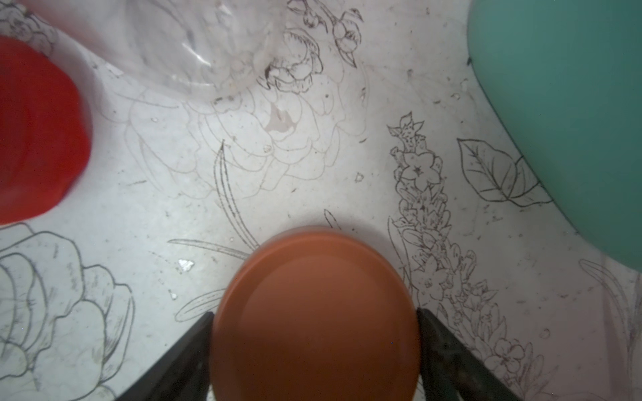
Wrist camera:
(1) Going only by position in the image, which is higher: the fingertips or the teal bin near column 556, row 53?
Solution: The teal bin near column 556, row 53.
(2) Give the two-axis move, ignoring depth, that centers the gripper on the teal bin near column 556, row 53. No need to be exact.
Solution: 8 cm right / 9 cm up.
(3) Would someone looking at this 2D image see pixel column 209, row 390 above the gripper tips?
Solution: No.
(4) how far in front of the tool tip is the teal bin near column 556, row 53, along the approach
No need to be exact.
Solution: ~3 cm.
